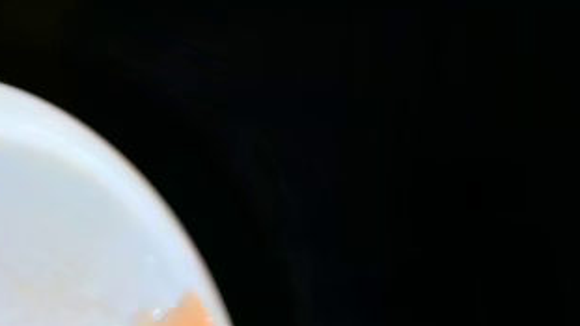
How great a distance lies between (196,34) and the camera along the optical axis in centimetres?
15.2

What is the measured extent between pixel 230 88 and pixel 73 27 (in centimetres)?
4.7

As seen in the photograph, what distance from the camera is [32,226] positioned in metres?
0.152

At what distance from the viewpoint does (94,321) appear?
14.9 cm

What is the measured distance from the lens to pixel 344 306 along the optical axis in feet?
0.462

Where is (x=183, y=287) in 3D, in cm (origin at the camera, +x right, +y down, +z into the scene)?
(-2.6, 3.0, 14.3)

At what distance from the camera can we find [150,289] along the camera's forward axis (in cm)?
14.6

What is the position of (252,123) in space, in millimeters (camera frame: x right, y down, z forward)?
(-9, -9, 148)

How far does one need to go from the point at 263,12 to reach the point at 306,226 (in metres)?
0.052

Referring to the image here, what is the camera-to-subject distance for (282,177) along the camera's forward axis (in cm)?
14.6

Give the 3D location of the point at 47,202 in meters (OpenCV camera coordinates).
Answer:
(-0.063, 0.010, 0.151)

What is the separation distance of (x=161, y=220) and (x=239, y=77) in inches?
1.57

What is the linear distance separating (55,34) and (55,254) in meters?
0.059

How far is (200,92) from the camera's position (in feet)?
0.495

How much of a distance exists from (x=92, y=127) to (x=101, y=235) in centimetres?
2.9

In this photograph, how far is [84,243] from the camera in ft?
0.491

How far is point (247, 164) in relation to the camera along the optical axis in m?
0.148

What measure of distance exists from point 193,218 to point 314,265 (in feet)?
0.106
